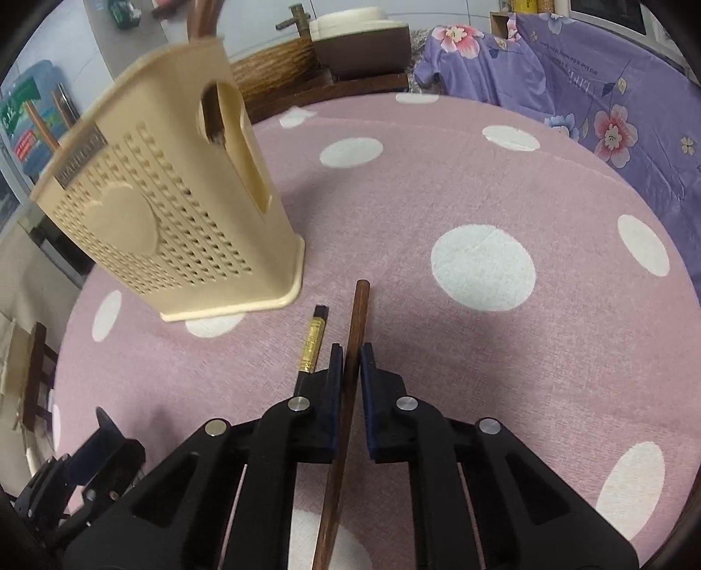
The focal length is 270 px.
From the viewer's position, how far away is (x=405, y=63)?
0.475 metres

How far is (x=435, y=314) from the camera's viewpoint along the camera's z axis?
0.144 m

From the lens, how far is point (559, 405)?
96 millimetres

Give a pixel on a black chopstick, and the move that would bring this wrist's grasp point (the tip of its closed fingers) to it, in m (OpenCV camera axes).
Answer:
(312, 351), offset (-0.022, 0.000, 0.013)

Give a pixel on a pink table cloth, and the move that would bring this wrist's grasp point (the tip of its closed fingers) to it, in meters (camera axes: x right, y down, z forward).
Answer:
[394, 197], offset (0.034, -0.105, 0.078)

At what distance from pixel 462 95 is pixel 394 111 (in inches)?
12.55

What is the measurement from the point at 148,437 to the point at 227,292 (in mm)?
130

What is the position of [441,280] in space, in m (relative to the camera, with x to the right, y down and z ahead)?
(0.054, -0.002, 0.155)

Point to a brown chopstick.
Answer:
[353, 373]

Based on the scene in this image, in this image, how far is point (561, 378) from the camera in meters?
0.104

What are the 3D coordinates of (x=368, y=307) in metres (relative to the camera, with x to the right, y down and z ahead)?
(0.010, 0.014, 0.156)

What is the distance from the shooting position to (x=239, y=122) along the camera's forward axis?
0.370 feet

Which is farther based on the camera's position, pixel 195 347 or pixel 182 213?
pixel 195 347

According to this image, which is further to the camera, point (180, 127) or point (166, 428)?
point (166, 428)

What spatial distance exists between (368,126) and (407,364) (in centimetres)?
29.5

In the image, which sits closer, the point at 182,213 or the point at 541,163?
the point at 182,213

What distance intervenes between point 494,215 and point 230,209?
0.573 ft

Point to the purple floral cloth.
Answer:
[592, 88]

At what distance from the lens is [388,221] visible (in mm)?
193

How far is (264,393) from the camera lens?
5.43 inches

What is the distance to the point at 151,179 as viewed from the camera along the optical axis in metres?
0.083
